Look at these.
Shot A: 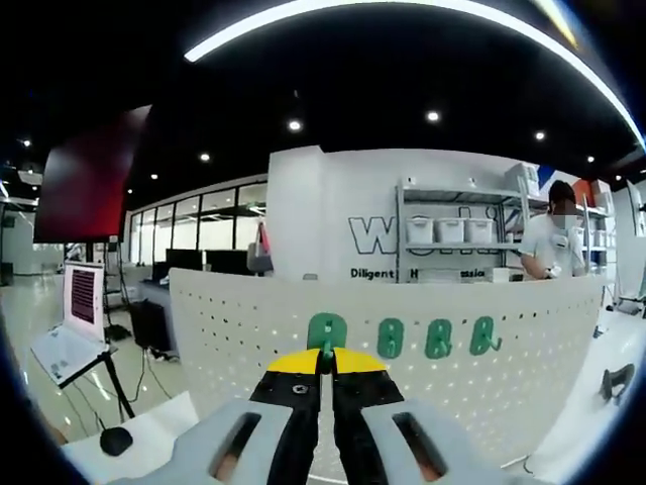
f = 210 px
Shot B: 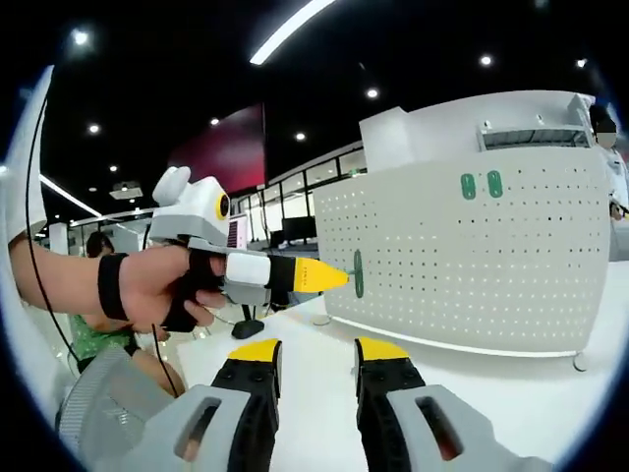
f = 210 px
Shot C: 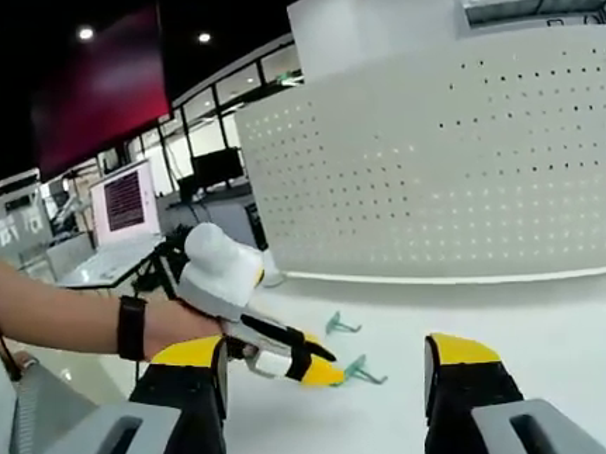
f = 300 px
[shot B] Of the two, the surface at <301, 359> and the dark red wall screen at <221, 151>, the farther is the dark red wall screen at <221, 151>.
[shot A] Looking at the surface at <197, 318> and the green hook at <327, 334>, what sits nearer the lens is the green hook at <327, 334>.
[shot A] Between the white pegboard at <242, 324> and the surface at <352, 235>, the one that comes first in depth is the white pegboard at <242, 324>.
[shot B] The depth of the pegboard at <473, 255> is 11.3 inches.
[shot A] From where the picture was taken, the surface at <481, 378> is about 6.4 inches away.
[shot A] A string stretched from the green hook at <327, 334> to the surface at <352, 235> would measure 100.6 inches.
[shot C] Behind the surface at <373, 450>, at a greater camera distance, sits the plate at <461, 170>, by 6.2 inches.
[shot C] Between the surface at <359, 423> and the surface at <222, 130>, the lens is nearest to the surface at <359, 423>.
